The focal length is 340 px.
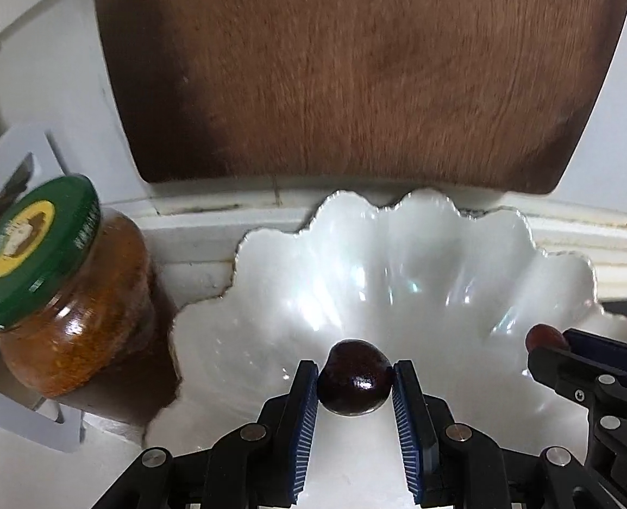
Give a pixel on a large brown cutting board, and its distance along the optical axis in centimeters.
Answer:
[359,46], 13.0 centimeters

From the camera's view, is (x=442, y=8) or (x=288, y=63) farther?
(x=288, y=63)

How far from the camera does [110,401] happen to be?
0.134 m

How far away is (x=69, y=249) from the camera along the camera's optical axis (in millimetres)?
100

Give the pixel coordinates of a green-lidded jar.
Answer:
[60,291]

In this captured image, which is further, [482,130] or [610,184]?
[610,184]

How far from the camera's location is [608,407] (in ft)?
0.216

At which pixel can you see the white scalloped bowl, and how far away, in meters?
[413, 269], 0.228 meters

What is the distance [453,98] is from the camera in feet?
0.470

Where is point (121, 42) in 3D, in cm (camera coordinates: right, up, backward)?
(-10.0, 10.8, -12.3)

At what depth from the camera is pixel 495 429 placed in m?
0.164

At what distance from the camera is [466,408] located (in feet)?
0.582

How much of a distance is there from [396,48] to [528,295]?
0.608ft

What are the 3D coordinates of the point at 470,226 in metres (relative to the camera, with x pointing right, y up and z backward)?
(0.109, 0.021, -0.215)

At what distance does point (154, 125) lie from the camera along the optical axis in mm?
163

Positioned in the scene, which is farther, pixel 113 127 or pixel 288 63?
pixel 113 127

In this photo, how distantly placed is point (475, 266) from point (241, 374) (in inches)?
6.80

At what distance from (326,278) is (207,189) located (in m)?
0.112

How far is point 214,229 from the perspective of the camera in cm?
25.1

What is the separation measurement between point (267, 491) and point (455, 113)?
174mm

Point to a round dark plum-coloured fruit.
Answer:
[355,378]
